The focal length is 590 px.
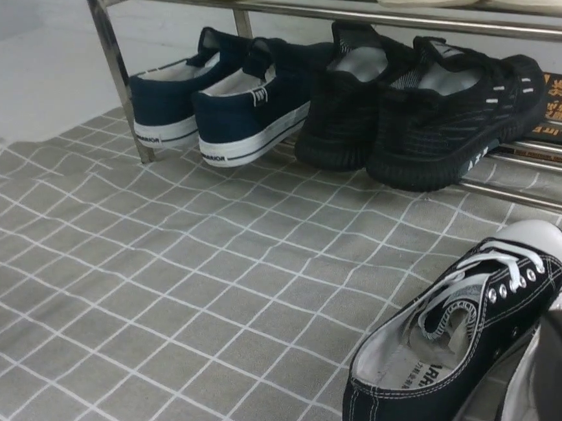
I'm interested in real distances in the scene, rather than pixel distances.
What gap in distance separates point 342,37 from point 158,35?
0.888 metres

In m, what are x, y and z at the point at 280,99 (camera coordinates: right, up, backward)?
(0.000, 0.123, -0.654)

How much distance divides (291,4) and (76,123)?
564 mm

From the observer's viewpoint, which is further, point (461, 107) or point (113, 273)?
point (113, 273)

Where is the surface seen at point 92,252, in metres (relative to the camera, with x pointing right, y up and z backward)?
(-0.203, -0.046, -0.667)

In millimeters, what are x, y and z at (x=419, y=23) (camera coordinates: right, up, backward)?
(116, 157, -484)

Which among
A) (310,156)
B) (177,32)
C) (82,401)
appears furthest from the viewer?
(177,32)

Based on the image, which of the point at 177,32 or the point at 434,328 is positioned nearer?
the point at 434,328

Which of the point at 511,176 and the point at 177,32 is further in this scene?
the point at 177,32

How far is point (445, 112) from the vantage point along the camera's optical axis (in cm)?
50.4

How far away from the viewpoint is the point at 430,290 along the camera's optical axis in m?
0.398

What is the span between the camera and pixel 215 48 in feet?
2.327

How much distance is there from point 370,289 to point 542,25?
0.264 meters

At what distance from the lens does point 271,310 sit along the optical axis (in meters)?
0.531

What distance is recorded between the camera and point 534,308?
0.406 metres

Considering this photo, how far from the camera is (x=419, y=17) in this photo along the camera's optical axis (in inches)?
19.06

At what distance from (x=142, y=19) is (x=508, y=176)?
1.001 m

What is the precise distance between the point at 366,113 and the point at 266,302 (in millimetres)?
198

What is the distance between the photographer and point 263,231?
2.129 feet

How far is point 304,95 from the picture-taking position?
68.1 cm

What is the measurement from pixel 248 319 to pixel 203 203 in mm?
236

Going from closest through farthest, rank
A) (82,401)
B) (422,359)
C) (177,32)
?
(422,359)
(82,401)
(177,32)

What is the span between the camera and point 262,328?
0.510 m
